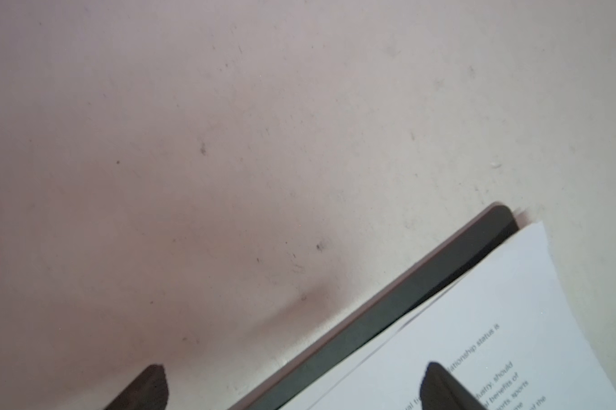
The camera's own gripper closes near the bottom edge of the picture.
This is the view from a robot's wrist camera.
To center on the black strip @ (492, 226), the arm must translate right.
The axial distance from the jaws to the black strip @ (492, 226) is 5.7 centimeters.
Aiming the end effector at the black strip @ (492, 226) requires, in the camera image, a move up.
